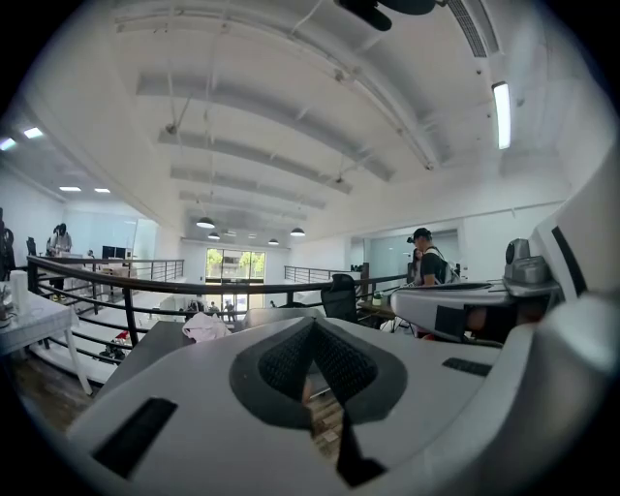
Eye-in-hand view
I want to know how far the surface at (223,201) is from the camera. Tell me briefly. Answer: Relative to the camera, the surface at (223,201) sits at a depth of 494.9cm.
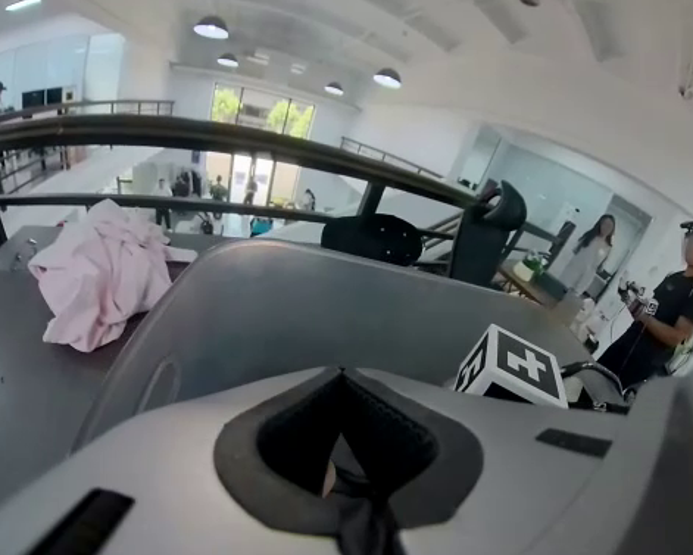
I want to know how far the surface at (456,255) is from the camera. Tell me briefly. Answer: Relative to the camera, the surface at (456,255) sits at a depth of 71.8cm.
